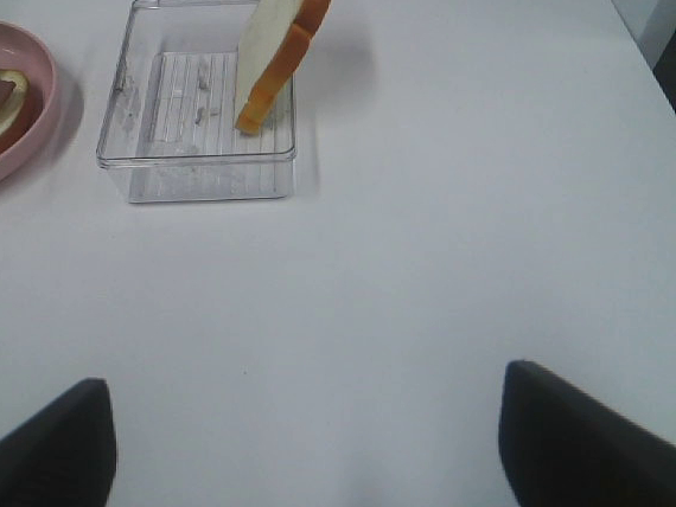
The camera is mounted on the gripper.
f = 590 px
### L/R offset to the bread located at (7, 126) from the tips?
Roughly 8.2 in to the left.

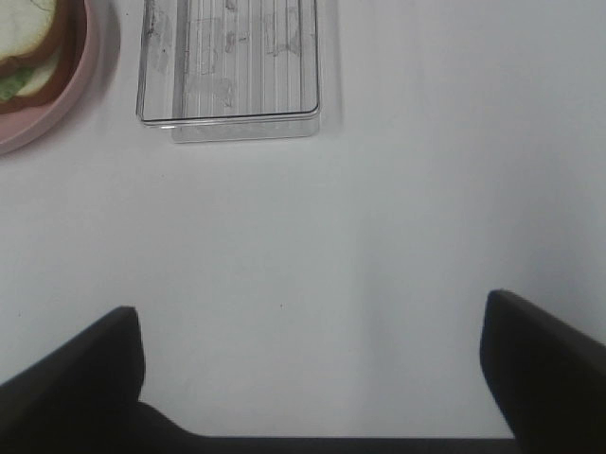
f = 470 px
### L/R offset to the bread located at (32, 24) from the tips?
Roughly 8.5 in to the left.

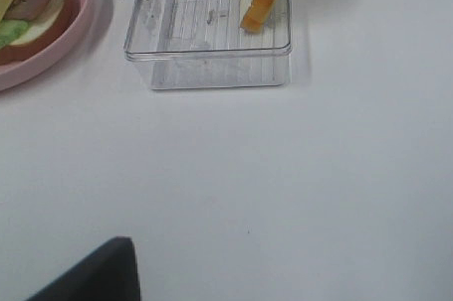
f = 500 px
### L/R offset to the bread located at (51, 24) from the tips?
Roughly 8.1 in to the left.

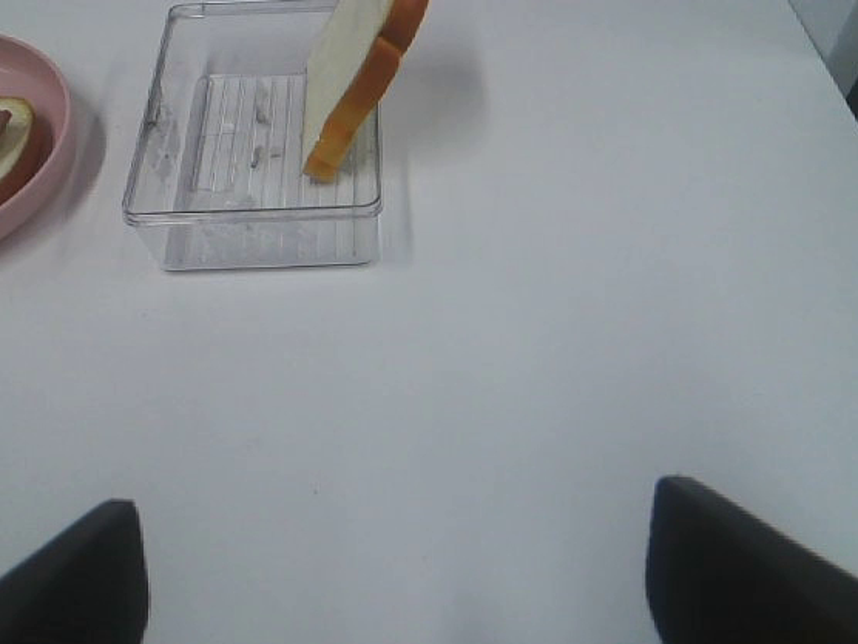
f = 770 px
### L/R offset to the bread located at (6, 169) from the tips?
Roughly 8.2 in to the left.

